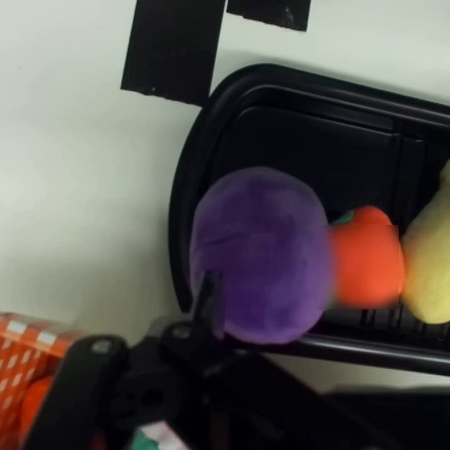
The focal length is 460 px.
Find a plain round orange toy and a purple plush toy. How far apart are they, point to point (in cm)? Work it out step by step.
Plain round orange toy: pixel (367, 249), depth ≈ 23.3 cm
Purple plush toy: pixel (259, 235), depth ≈ 19.4 cm
Gap across the image ≈ 5.6 cm
Depth gap = 23.3 - 19.4 = 3.9 cm
Straight-line distance = √(gap across the image² + depth gap²) = √(5.6² + 3.9²) = 6.8 cm
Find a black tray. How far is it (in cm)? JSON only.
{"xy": [364, 141], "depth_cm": 28.3}
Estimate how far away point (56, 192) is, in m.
0.257
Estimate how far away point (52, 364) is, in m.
0.231
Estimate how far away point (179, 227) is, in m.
0.239
